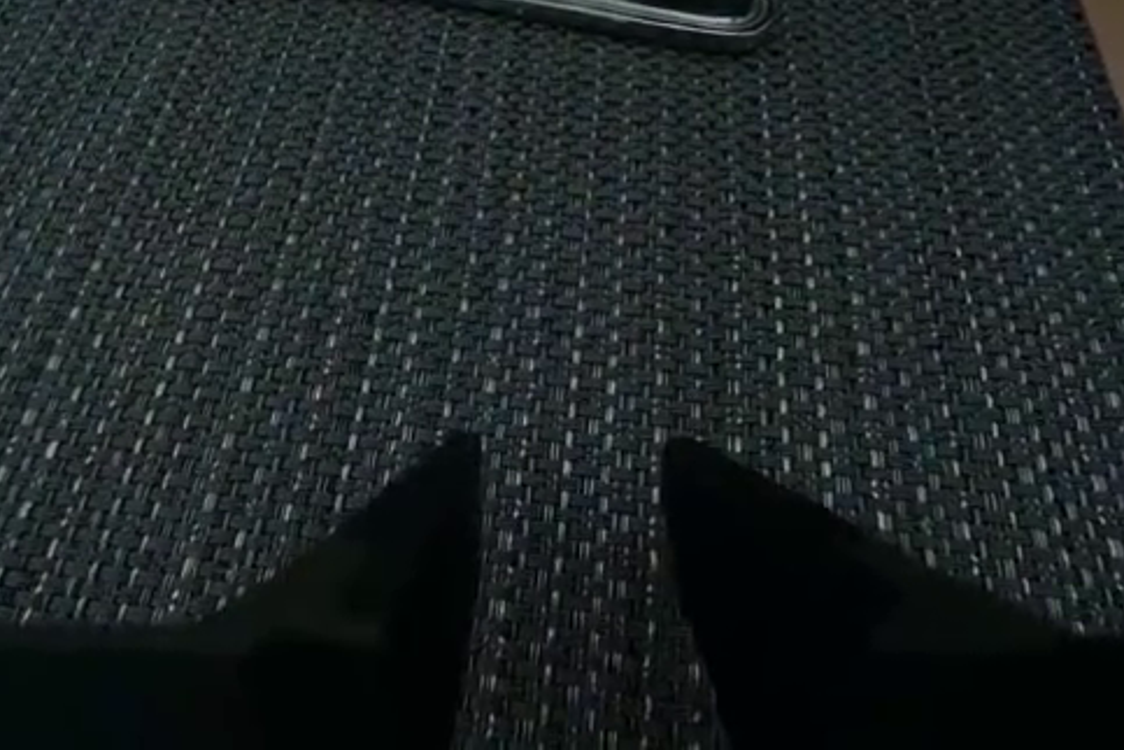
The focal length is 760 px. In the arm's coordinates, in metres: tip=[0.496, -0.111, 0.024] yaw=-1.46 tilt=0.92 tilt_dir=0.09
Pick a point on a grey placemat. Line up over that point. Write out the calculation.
Grey placemat: pixel (201, 236)
Where the gripper would land: (559, 507)
Offset right in the image: about -0.069 m
Offset up in the image: about 0.055 m
Image right, in the arm's axes = (cos(yaw), sin(yaw)) = (cos(-1.46), sin(-1.46)) = (0.111, -0.994)
Image up, in the arm's axes = (-sin(yaw), cos(yaw)) = (0.994, 0.111)
Move = offset right * image right + offset up * image up = -0.069 * (0.111, -0.994) + 0.055 * (0.994, 0.111) = (0.047, 0.075) m
Target = tip + move = (0.496, -0.111) + (0.047, 0.075) = (0.543, -0.036) m
Length of the move = sqrt(0.047^2 + 0.075^2) = 0.089 m
Lined up already (within 0.02 m)? 0.089 >= 0.02, so no
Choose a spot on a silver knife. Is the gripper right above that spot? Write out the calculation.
Silver knife: pixel (671, 8)
Where the gripper would land: (559, 507)
Offset right in the image: about 0.030 m
Offset up in the image: about 0.117 m
Image right, in the arm's axes = (cos(yaw), sin(yaw)) = (cos(-1.46), sin(-1.46)) = (0.111, -0.994)
Image up, in the arm's axes = (-sin(yaw), cos(yaw)) = (0.994, 0.111)
Move = offset right * image right + offset up * image up = 0.030 * (0.111, -0.994) + 0.117 * (0.994, 0.111) = (0.120, -0.017) m
Target = tip + move = (0.496, -0.111) + (0.120, -0.017) = (0.616, -0.128) m
Length of the move = sqrt(0.120^2 + (-0.017)^2) = 0.121 m
Lined up (within 0.02 m)? 0.121 >= 0.02, so no
